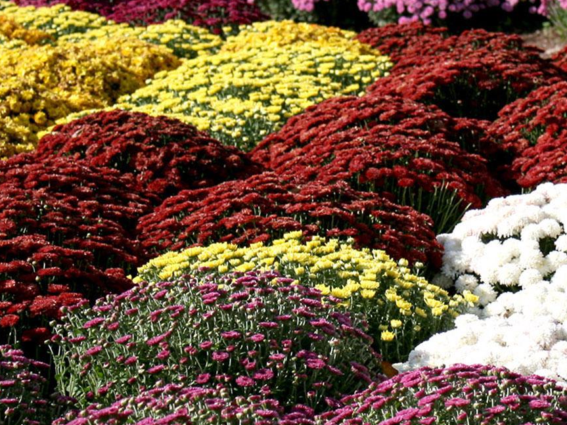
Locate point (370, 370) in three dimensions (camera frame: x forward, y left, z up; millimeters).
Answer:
(4905, -314, -569)

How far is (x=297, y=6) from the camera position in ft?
38.6

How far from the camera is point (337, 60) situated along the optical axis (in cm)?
897

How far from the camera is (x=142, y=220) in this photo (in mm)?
6279

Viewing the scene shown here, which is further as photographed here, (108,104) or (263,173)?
(108,104)

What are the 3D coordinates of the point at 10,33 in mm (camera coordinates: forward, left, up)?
(10387, 2028, 1338)

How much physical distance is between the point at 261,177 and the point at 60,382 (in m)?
1.76

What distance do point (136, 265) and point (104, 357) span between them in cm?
107

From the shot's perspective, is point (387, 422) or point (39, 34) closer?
point (387, 422)

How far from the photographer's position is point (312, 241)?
572 cm

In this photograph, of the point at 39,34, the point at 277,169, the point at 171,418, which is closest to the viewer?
the point at 171,418

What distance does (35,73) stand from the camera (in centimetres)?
875

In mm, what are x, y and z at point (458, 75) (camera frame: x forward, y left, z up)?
(8193, -1054, 825)

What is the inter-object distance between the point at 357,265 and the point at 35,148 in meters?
2.64

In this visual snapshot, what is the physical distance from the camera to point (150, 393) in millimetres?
4201

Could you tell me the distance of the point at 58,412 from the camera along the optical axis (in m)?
4.65

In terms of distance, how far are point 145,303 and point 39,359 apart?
0.56 m

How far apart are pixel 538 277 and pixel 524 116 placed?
1.91 metres

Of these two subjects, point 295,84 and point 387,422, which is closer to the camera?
point 387,422

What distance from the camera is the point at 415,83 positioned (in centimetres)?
802

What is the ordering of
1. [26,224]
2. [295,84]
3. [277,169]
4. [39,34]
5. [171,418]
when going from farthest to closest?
[39,34], [295,84], [277,169], [26,224], [171,418]

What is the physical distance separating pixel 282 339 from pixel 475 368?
71 cm

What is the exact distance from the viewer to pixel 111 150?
22.8 ft
